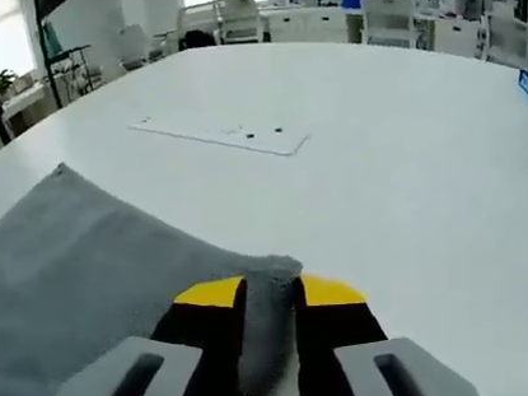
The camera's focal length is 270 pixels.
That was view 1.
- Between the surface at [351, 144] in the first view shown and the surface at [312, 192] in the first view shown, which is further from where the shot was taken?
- The surface at [351, 144] in the first view shown.
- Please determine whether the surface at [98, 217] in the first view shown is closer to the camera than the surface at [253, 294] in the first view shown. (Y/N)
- N.
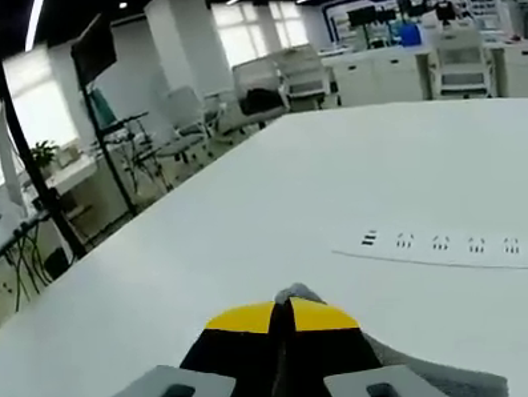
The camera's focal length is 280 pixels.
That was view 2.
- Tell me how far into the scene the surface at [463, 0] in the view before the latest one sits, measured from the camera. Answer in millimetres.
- 1660 mm.
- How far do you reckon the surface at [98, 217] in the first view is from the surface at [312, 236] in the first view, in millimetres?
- 194 mm.
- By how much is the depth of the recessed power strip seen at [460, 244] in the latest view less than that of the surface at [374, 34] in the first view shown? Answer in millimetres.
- 1673 mm.
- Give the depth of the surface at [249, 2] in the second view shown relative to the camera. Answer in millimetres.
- 5114 mm.
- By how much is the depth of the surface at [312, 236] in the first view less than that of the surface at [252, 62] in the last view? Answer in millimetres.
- 2434 mm.
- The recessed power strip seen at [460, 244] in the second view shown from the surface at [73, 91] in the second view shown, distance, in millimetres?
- 4933 mm.
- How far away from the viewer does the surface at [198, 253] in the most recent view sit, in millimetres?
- 397 mm.
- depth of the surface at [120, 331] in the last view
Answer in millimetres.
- 289 mm.
